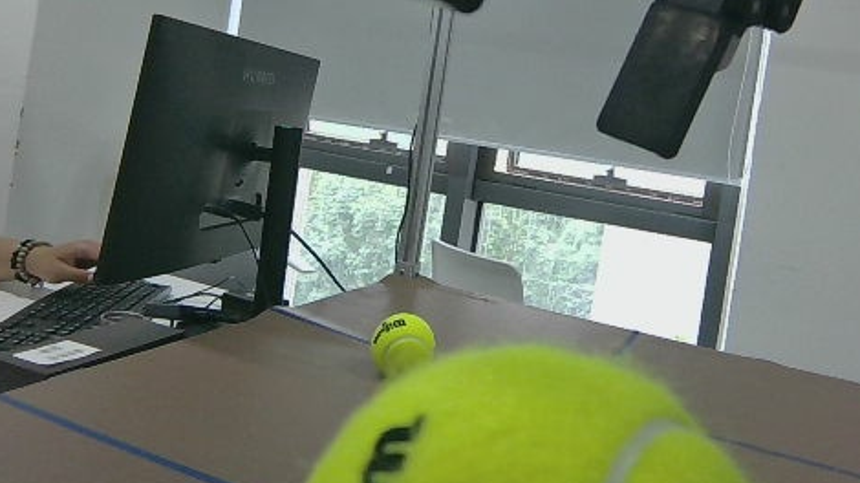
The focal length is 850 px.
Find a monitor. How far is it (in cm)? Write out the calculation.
Position in the image: (222, 101)
Endpoints: (191, 265), (229, 36)
Apparent size = sqrt((229 - 191)**2 + (265 - 36)**2) = 232 px
Real size ~ 30.9 cm
Depth = focal length * real size / apparent size = 850 * 30.9 / 232 = 113.2 cm
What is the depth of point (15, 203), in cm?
207.3
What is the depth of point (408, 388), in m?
0.112
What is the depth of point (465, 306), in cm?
126.2
